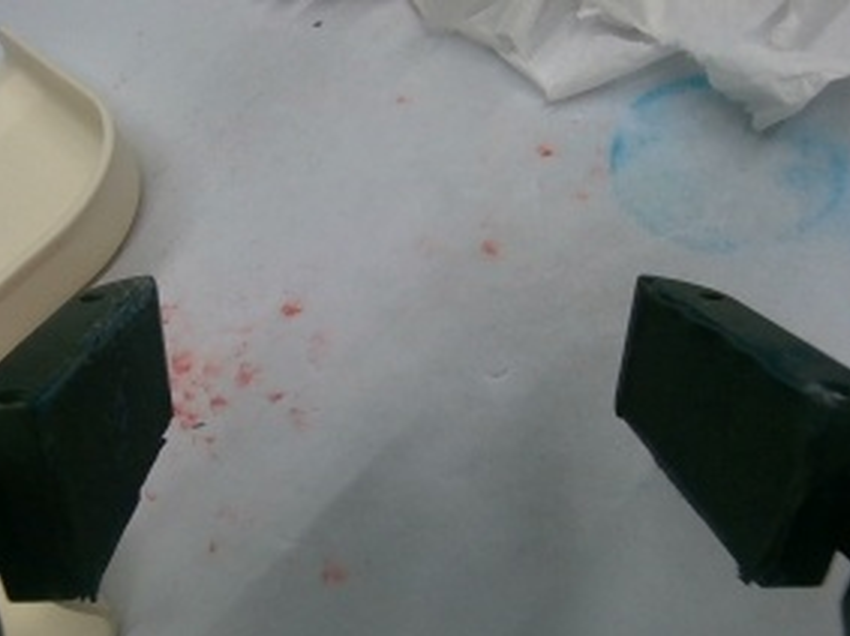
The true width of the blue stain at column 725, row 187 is 0.046 meters.
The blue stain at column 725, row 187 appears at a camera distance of 0.136 meters.
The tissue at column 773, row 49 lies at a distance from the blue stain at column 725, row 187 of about 0.038 meters.
